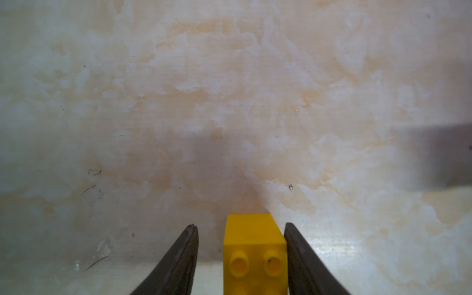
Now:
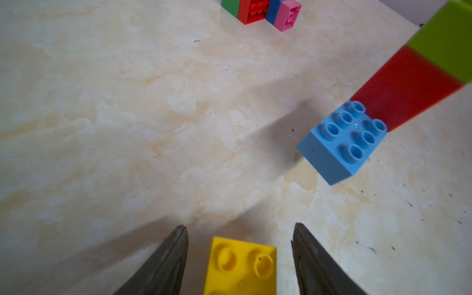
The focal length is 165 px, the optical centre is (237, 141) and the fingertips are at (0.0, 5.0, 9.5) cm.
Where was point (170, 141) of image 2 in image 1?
[322, 96]
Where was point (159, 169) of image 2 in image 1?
[303, 121]
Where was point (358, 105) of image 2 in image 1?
out of view
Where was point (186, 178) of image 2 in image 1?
[323, 143]
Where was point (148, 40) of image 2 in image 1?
out of view
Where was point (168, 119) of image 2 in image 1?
[327, 67]
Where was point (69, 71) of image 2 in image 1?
out of view
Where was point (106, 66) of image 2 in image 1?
out of view
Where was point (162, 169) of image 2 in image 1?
[306, 123]
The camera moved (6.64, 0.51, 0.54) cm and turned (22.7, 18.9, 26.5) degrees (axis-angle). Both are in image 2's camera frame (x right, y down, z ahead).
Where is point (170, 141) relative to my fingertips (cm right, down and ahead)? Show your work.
Same point in image 1: (322, 96)
Lens distortion: small
Without the rotation = (322, 96) rotated by (-22.7, -18.9, -26.5) degrees = (249, 145)
Disparity in x = 249 − 170 = 79 px
Pixels from centre = 249 − 237 = 12 px
Depth = (focal length × move right − pixels from centre × move ahead) ÷ disparity = (165 × 6.64 − 12 × 0.54) ÷ 79 = (1095.6 − 6.48) ÷ 79 = 1089.12 ÷ 79 = 13.8 cm
Right of the camera = (x − centre x) × depth ÷ focal length = (170 − 237) × 13.8 ÷ 165 = -5.6 cm
Down from the camera = (y − centre y) × depth ÷ focal length = (141 − 141) × 13.8 ÷ 165 = 0.0 cm
From the fingertips = (right, down, depth) − fingertips = (-5.6, 0.0, 13.8) − (0.0, 5.0, 9.5) = (-5.6, -5.0, 4.3) cm
Would the fingertips close on that exact spot? no
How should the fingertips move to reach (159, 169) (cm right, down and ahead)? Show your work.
Same point in image 1: (303, 121)
Lens distortion: small
Without the rotation = (303, 121) rotated by (-22.7, -18.9, -26.5) degrees = (247, 171)
Disparity in x = 247 − 159 = 88 px
Pixels from centre = 247 − 237 = 10 px
Depth = (focal length × move right − pixels from centre × move ahead) ÷ disparity = (165 × 6.64 − 10 × 0.54) ÷ 88 = (1095.6 − 5.4) ÷ 88 = 1090.2 ÷ 88 = 12.4 cm
Right of the camera = (x − centre x) × depth ÷ focal length = (159 − 237) × 12.4 ÷ 165 = -5.9 cm
Down from the camera = (y − centre y) × depth ÷ focal length = (169 − 141) × 12.4 ÷ 165 = 2.1 cm
From the fingertips = (right, down, depth) − fingertips = (-5.9, 2.1, 12.4) − (0.0, 5.0, 9.5) = (-5.9, -2.9, 2.9) cm
Would the fingertips close on that exact spot? no
